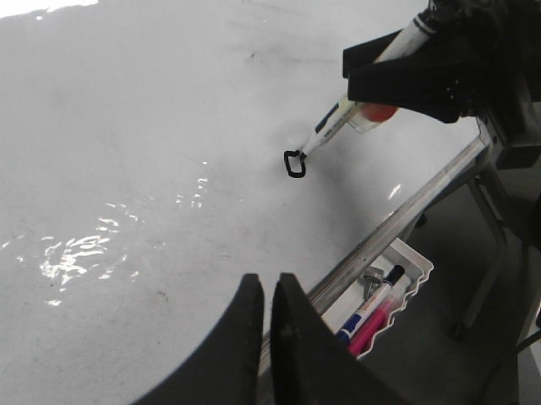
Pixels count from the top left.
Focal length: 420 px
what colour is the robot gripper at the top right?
black
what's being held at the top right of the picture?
a marker pen
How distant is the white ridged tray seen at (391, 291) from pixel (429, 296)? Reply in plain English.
My estimate is 99.5 cm.
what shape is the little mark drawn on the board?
it's a small rounded rectangle, taller than it is wide.
